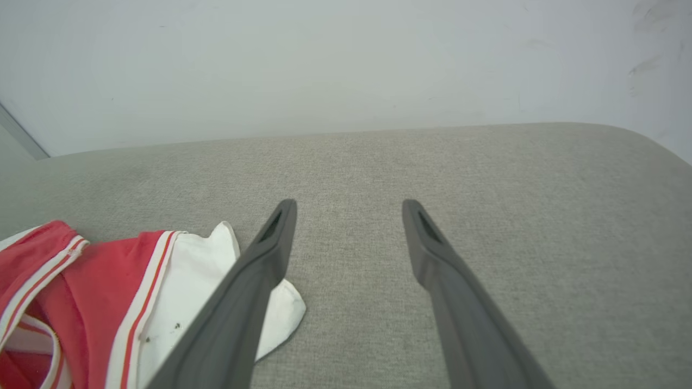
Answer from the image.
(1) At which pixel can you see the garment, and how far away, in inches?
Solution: 106,281, 8.0 inches
